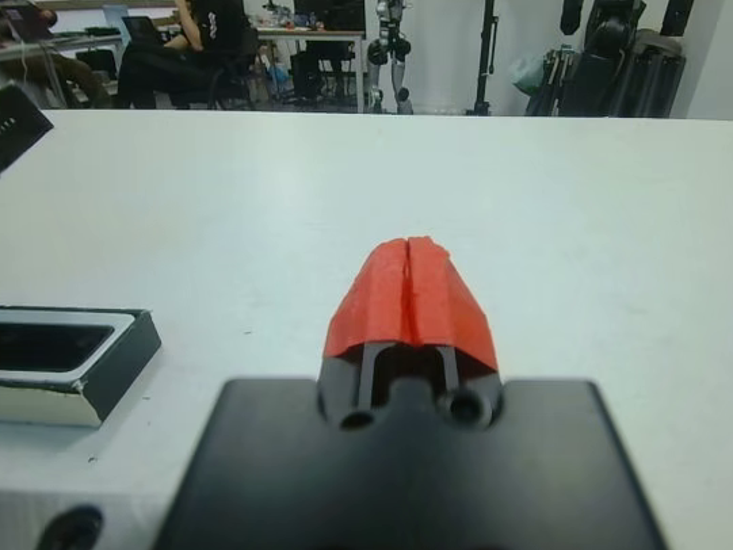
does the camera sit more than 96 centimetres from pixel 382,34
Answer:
Yes.
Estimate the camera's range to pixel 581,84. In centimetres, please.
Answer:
The depth is 151 centimetres.
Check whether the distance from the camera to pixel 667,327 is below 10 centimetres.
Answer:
No.
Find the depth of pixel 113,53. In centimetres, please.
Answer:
It's 275 centimetres away.
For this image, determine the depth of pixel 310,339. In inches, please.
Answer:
It's roughly 8 inches from the lens.
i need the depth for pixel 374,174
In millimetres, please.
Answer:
It's roughly 409 millimetres from the lens.
